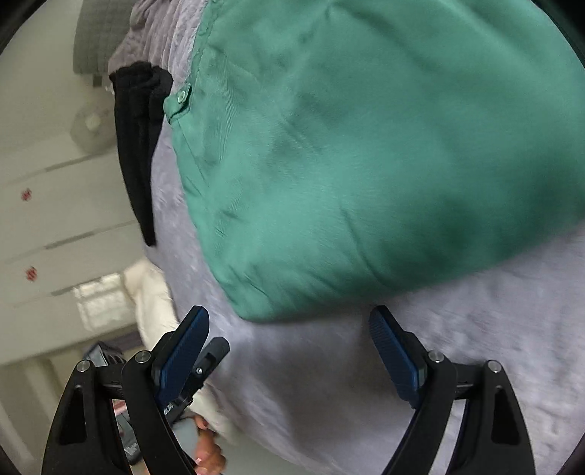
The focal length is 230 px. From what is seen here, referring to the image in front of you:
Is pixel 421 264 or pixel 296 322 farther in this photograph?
pixel 296 322

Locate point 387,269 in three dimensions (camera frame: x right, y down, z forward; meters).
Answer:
(0.037, 0.012, 0.084)

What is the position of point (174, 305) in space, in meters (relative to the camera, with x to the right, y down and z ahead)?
(-0.326, 0.185, 0.567)

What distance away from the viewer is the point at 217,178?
19.2 cm

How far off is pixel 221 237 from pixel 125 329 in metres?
1.78

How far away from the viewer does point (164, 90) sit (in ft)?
1.03

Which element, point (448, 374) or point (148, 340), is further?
point (148, 340)

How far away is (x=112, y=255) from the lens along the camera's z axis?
1.41 meters

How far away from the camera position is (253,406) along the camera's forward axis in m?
0.28

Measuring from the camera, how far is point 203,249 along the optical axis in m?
0.24

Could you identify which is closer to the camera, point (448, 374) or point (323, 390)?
point (448, 374)

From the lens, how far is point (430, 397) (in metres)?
0.05

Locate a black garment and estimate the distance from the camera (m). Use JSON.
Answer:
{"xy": [137, 140], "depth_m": 0.368}

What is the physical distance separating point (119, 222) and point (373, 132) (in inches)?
79.64

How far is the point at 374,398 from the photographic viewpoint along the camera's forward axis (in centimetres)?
11.8

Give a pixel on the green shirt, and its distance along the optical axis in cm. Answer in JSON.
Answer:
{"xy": [388, 148], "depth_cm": 7.0}

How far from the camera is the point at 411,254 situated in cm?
7.4

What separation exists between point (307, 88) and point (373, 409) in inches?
7.58

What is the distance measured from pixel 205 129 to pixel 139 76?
0.35 metres
